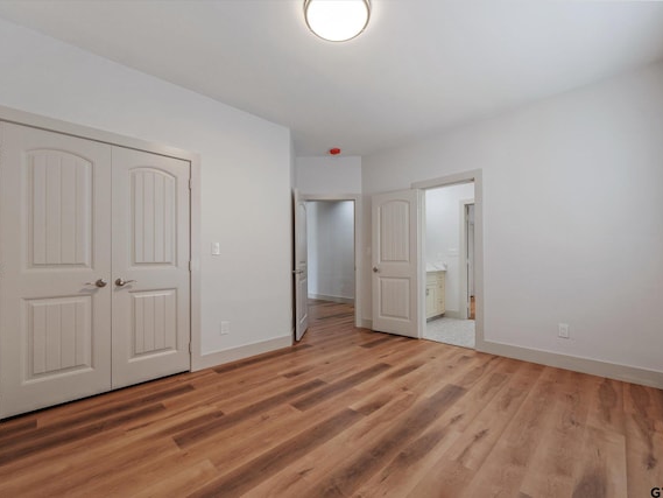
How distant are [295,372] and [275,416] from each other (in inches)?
31.0

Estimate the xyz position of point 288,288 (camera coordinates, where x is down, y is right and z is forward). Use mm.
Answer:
(485, -526, 3724)

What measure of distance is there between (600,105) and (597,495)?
301cm

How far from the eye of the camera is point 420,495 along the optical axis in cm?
138

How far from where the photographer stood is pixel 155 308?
271cm

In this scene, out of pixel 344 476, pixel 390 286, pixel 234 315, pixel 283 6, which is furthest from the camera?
pixel 390 286

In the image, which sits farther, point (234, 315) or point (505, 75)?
point (234, 315)

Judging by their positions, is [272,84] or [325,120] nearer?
[272,84]

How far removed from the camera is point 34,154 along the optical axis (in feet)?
7.05

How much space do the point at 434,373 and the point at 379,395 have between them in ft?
2.39

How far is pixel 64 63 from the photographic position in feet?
7.42

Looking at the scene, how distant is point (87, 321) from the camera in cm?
236

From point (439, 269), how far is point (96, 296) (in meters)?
4.47

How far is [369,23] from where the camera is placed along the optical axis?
2.03 meters

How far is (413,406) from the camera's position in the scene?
2197 mm

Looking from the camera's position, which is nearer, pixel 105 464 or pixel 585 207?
pixel 105 464

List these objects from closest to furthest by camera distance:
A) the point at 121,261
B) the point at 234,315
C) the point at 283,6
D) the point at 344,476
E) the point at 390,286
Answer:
1. the point at 344,476
2. the point at 283,6
3. the point at 121,261
4. the point at 234,315
5. the point at 390,286

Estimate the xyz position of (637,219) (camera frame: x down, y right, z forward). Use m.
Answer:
(-0.24, 2.58, 2.55)

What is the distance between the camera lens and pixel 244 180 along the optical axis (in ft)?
10.9

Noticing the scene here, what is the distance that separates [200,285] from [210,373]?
83 cm

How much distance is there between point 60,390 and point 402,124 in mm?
4010

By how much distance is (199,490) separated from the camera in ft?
4.65

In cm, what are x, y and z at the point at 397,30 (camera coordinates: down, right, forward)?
(-150, 46, 210)
